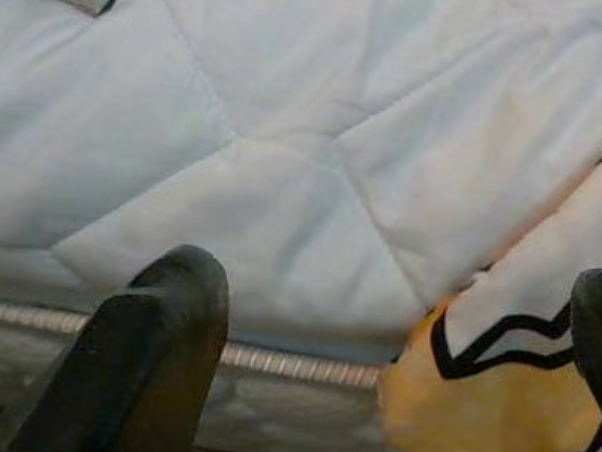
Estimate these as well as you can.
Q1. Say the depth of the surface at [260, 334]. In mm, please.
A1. Roughly 242mm.

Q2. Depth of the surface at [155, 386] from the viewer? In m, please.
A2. I'd estimate 0.069m.

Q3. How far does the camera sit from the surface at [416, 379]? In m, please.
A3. Roughly 0.209m from the viewpoint.

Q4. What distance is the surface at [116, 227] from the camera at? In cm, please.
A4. It's about 23.1cm away.

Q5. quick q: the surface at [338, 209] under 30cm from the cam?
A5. yes

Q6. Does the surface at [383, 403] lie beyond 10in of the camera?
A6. no

